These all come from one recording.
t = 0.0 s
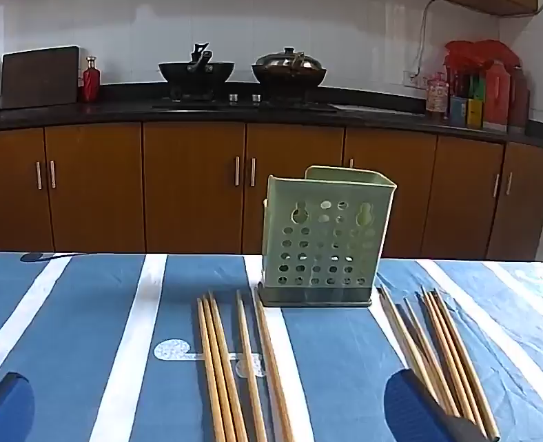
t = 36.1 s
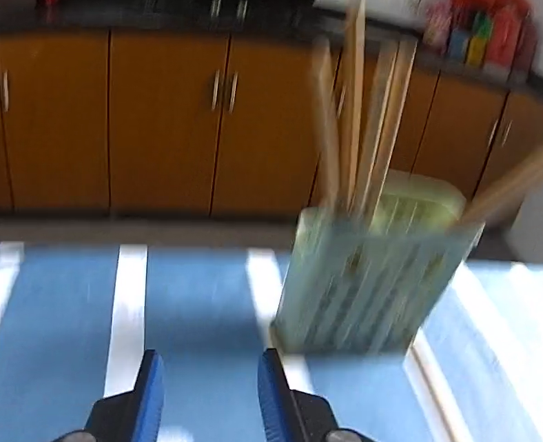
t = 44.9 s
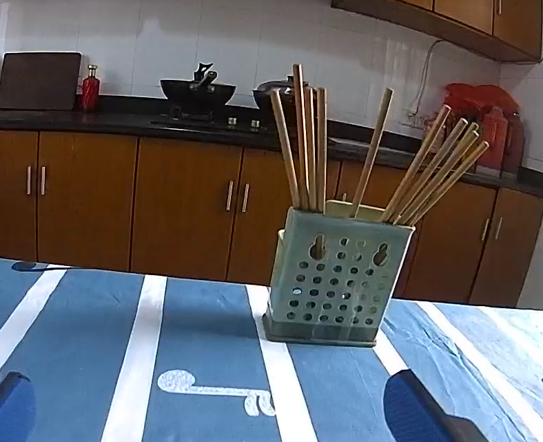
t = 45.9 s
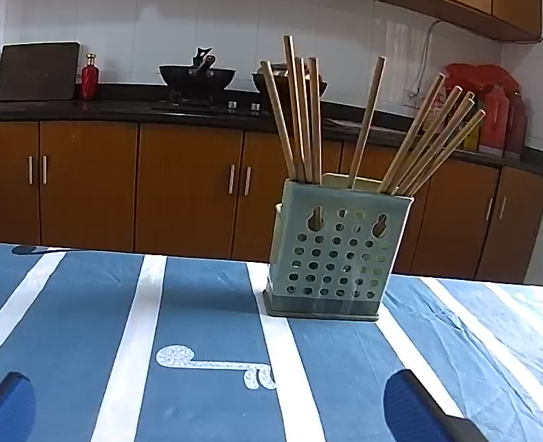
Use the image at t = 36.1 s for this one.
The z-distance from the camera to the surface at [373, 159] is 23.0 cm.
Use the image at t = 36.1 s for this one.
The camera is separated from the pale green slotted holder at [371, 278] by 30.7 cm.
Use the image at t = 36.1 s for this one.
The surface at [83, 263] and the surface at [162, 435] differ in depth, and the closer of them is the surface at [162, 435].
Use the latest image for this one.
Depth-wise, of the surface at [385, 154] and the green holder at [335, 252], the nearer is the green holder at [335, 252].
